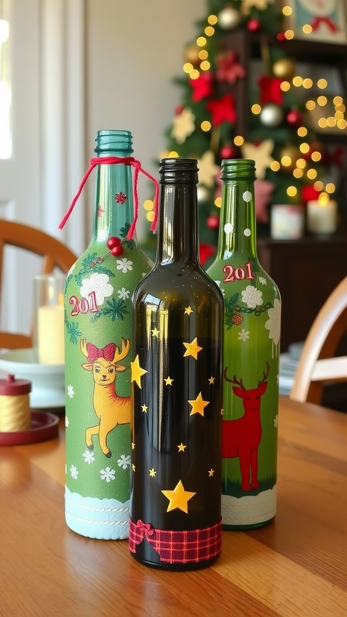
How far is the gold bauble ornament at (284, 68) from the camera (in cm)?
277.9
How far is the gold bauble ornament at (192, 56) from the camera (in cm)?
287.9
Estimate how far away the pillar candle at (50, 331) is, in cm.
101.5
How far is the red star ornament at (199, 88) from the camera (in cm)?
279.5
